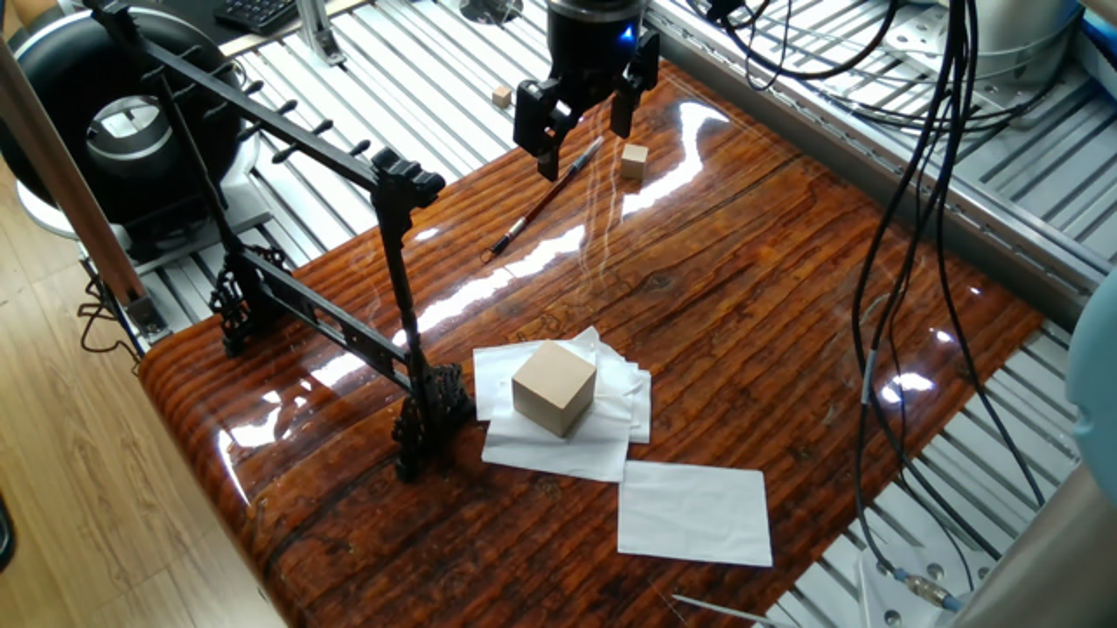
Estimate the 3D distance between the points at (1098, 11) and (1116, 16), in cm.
1.1
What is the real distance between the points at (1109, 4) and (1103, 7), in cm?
0.6
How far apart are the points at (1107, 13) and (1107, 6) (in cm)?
0.5
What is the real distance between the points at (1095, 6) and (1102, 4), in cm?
0.6
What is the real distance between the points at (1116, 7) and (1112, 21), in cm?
1.3
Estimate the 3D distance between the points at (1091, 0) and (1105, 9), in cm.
0.8
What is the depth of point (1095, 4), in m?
0.362
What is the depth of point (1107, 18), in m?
0.363
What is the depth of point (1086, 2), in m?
0.368
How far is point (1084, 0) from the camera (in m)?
0.368
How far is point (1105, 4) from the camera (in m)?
0.354
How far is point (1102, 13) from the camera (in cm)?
36.3
